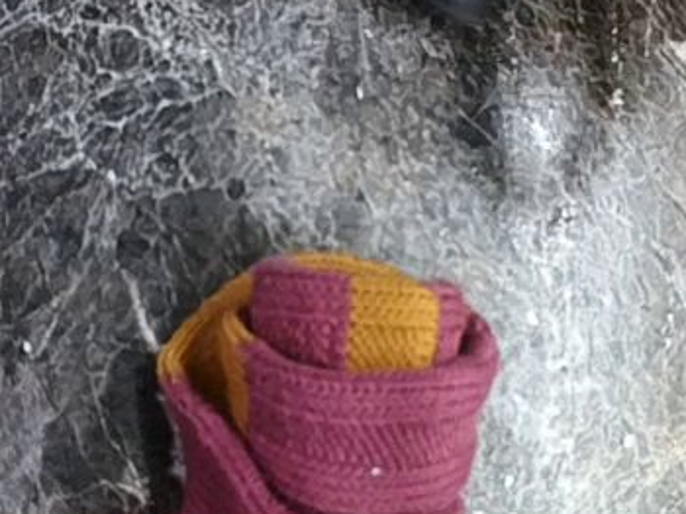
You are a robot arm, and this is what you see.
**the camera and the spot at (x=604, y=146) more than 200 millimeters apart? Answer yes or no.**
No

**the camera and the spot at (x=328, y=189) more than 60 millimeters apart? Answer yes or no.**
Yes

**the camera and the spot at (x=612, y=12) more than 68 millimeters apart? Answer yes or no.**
Yes

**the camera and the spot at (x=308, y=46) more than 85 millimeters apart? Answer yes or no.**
Yes

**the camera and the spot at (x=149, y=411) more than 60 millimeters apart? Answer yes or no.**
Yes

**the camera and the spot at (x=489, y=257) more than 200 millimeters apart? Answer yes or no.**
No

